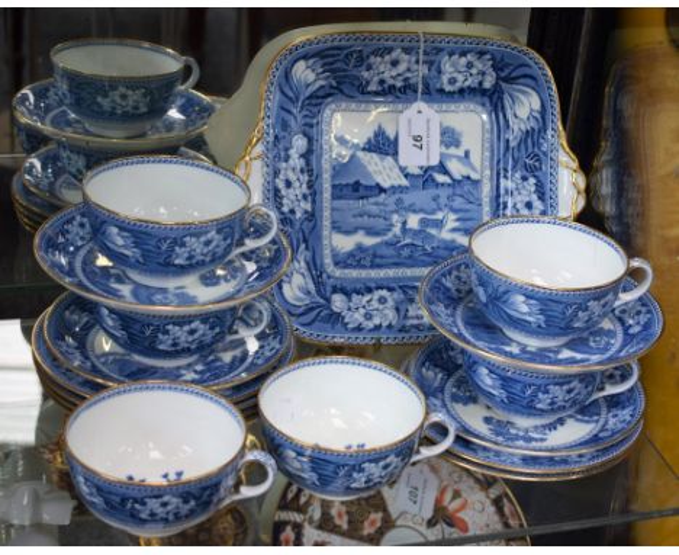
Question: Please tell me the depth of the blue and white porcelain teacup at x=158, y=456 as seen from the camera.
A: 102.5 centimeters
B: 51.7 centimeters
Answer: A

Question: What's the range from the camera to the square serving plate at x=380, y=196?
A: 224.2 centimeters
B: 116.2 centimeters
Answer: B

Question: What's the distance to the stack of plates at x=110, y=363 from the camera position?
A: 105.8 centimeters
B: 455.4 centimeters
C: 219.5 centimeters
Answer: A

Question: depth from camera for the saucer rim at x=141, y=305
A: 173.9 centimeters
B: 100.8 centimeters
Answer: B

